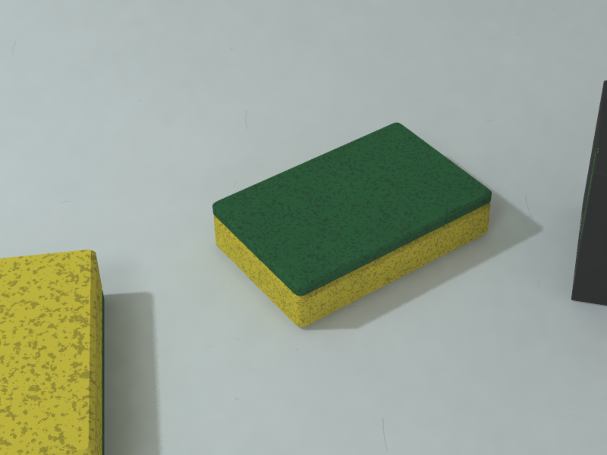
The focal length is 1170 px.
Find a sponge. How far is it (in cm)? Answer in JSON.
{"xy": [350, 221], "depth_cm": 52.2}
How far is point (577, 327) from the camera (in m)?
0.51
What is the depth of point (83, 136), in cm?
62.0
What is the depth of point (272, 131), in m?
0.62
